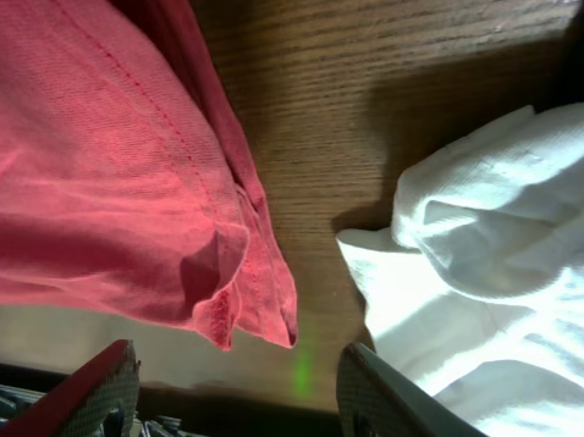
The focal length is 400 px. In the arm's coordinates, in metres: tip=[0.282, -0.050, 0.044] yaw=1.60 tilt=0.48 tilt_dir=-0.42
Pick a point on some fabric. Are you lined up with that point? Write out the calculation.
Fabric: pixel (491, 277)
Where the gripper would land: (272, 212)
Gap right in the image ≈ 0.055 m
Gap up in the image ≈ 0.014 m, after correcting for the viewing angle (in raw pixels, the point is below the landing spot)
Image right, in the arm's axes = (cos(yaw), sin(yaw)) = (cos(1.60), sin(1.60)) = (-0.029, 1.000)
Image up, in the arm's axes = (-sin(yaw), cos(yaw)) = (-1.000, -0.029)
Move = gap right · image right + gap up · image up = 0.055 · (-0.029, 1.000) + 0.014 · (-1.000, -0.029) = (-0.016, 0.055) m
Target = tip + move = (0.282, -0.050) + (-0.016, 0.055) = (0.266, 0.005) m
Length of the move = √((-0.016)² + 0.055²) = 0.057 m
Lined up (within 0.02 m)? 0.057 ≥ 0.02, so no
